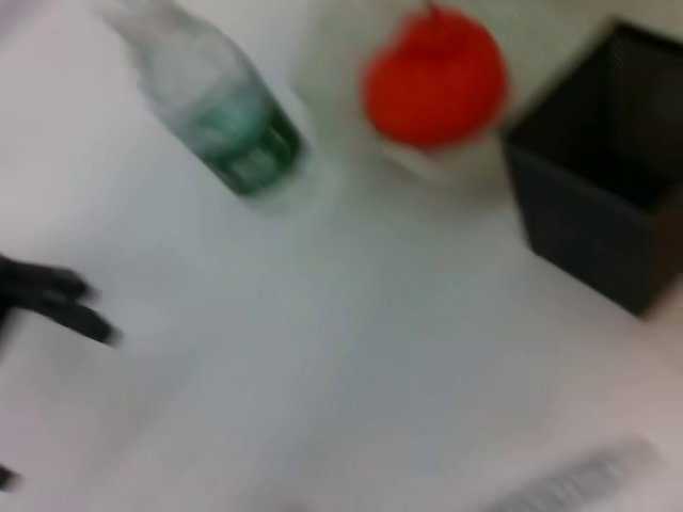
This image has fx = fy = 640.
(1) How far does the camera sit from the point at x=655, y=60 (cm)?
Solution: 26.6 cm
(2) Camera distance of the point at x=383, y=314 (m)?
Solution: 0.369 m
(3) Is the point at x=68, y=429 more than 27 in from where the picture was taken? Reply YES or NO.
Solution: NO
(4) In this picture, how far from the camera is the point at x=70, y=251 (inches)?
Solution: 19.6 in
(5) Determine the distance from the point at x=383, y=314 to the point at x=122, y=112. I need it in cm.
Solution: 33.3 cm
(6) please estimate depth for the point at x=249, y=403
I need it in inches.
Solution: 14.7 in
